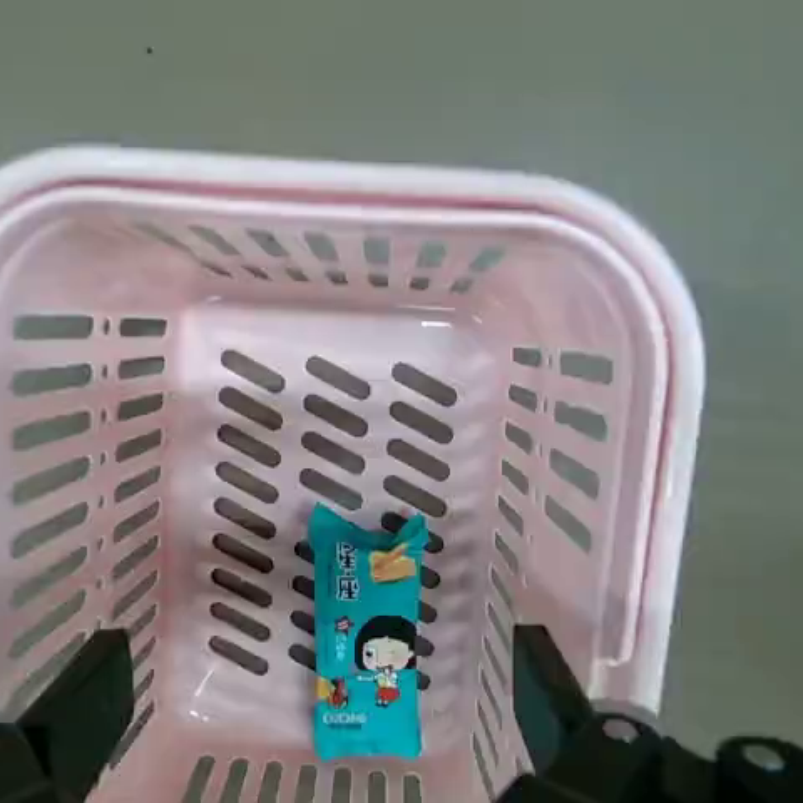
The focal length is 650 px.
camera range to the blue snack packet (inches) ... 11.2
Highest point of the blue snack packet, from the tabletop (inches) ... 1.5
